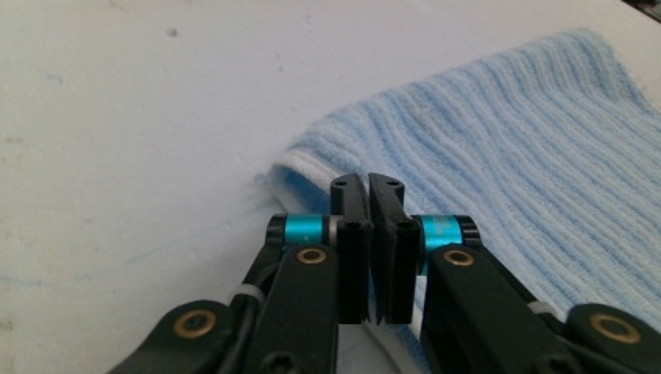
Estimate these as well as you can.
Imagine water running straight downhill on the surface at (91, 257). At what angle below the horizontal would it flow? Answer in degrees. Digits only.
0
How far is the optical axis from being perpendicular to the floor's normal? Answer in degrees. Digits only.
51
